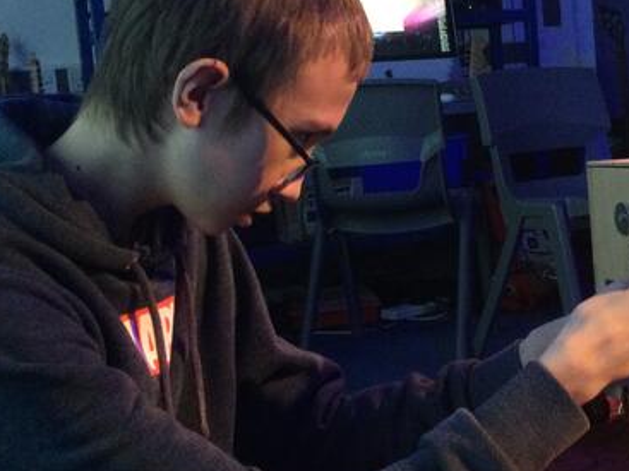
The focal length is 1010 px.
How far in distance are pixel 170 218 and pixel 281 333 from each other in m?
2.81

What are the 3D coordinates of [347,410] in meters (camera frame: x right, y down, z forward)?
(0.03, 0.16, 0.92)

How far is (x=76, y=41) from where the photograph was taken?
4.06 metres

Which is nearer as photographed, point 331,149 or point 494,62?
point 331,149

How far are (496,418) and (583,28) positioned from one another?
3.93 meters

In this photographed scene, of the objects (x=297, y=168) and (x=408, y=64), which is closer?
(x=297, y=168)

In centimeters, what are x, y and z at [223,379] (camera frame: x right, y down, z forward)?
(-8, 13, 94)

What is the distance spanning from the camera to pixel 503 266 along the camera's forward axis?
2737mm

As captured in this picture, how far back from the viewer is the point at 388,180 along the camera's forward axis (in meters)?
3.61

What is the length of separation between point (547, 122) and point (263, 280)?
4.94 ft

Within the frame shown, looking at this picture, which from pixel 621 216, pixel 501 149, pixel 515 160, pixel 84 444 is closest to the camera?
pixel 84 444

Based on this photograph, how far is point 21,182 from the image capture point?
0.72 meters

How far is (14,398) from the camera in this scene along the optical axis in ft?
2.04

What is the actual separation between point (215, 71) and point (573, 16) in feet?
12.7

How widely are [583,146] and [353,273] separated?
50.2 inches

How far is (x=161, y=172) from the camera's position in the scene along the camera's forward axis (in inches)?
31.1

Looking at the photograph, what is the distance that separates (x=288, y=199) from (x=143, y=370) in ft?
0.64

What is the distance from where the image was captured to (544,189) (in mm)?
2957

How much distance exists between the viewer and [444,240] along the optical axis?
4.08 metres

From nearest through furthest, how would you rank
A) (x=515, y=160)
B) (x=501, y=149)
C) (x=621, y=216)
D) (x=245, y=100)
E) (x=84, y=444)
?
(x=84, y=444) < (x=245, y=100) < (x=621, y=216) < (x=501, y=149) < (x=515, y=160)

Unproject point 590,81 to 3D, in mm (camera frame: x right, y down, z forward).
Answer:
(849, -476, 3031)

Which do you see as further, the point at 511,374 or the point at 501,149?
the point at 501,149

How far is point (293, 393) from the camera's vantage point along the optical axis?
3.16ft
